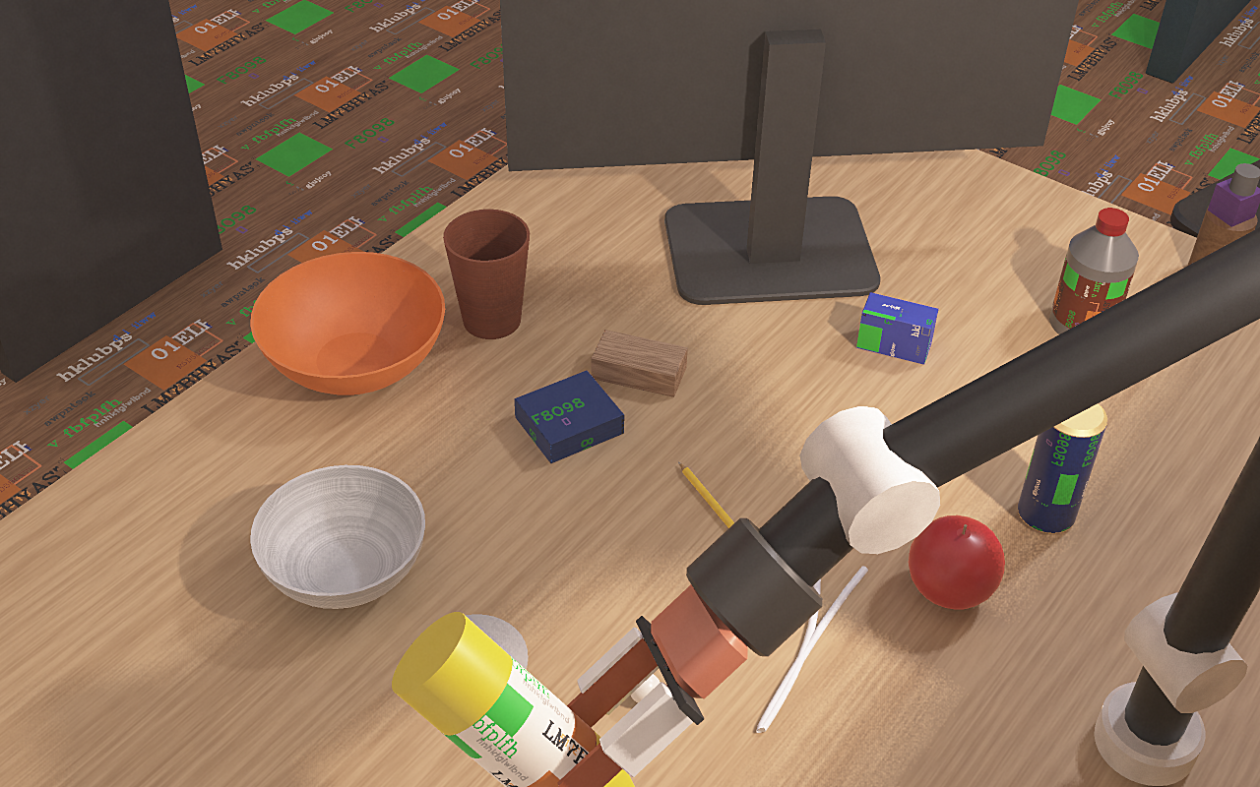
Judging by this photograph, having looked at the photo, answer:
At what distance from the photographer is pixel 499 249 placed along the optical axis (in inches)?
62.02

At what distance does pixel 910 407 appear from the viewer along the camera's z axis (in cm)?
151.3

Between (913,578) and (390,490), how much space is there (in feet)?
1.533

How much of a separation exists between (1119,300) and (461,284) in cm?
66.6

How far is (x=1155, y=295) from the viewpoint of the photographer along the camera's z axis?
2.879ft

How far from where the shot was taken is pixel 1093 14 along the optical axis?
350.5cm

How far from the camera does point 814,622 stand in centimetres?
131.2

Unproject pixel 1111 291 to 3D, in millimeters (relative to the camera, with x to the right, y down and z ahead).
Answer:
(484, -102, 1535)

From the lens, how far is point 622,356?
1516mm

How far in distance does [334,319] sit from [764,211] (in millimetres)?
463

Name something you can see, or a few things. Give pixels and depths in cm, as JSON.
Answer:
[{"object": "can", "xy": [1061, 471], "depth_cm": 133.6}, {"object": "bottle", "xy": [1095, 271], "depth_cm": 152.0}]

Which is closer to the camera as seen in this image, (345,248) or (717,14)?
(717,14)

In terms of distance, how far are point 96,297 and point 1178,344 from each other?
215.2 cm

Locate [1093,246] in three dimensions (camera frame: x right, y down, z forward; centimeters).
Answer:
(46.1, -14.6, 152.1)

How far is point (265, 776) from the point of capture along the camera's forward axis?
1.202 meters

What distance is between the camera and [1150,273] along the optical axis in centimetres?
167.0

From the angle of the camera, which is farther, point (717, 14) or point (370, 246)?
point (370, 246)

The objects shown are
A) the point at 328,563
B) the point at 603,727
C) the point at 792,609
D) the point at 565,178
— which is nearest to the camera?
the point at 792,609
